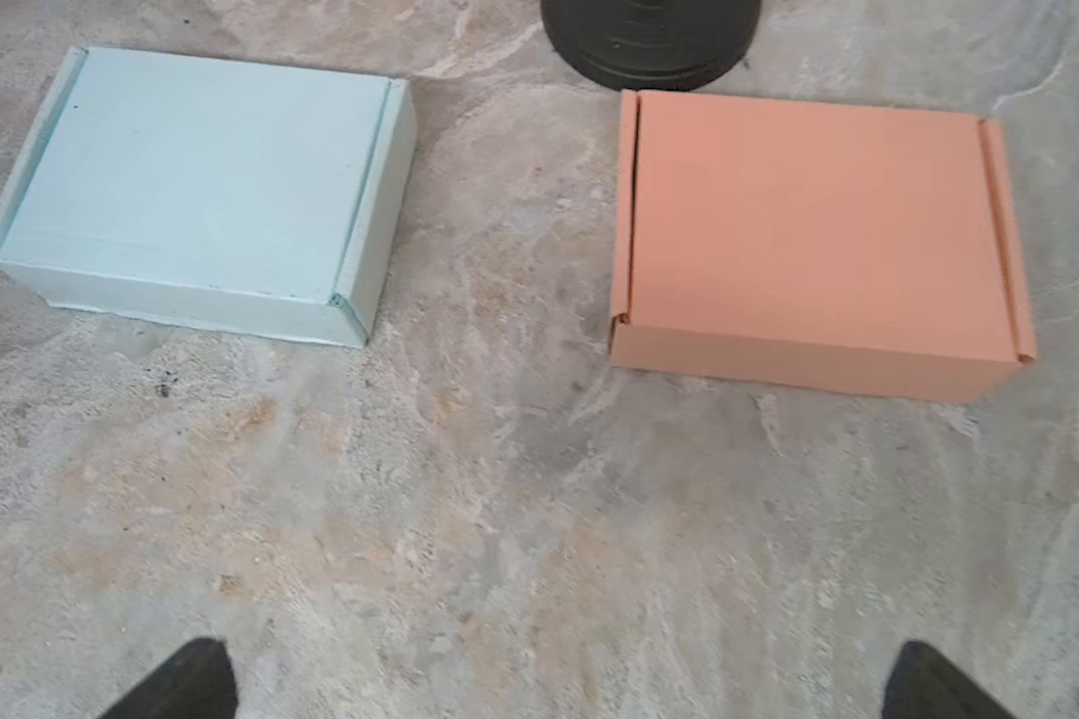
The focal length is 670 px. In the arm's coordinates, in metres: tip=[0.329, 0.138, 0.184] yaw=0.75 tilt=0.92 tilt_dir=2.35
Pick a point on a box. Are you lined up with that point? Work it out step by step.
Box: pixel (815, 226)
Going straight down, the gripper lands at: (555, 659)
Gap right in the picture ~ 0.105 m
Gap up in the picture ~ 0.142 m
Picture right, in the arm's axes = (cos(yaw), sin(yaw)) = (cos(0.75), sin(0.75)) = (0.732, 0.682)
Picture up, in the arm's axes = (-sin(yaw), cos(yaw)) = (-0.682, 0.732)
Move = gap right * picture right + gap up * picture up = 0.105 * (0.732, 0.682) + 0.142 * (-0.682, 0.732) = (-0.020, 0.176) m
New position = tip + move = (0.329, 0.138) + (-0.020, 0.176) = (0.309, 0.314) m
Distance to move = sqrt((-0.020)**2 + 0.176**2) = 0.177 m
Lined up (within 0.02 m)? 0.177 >= 0.02, so no
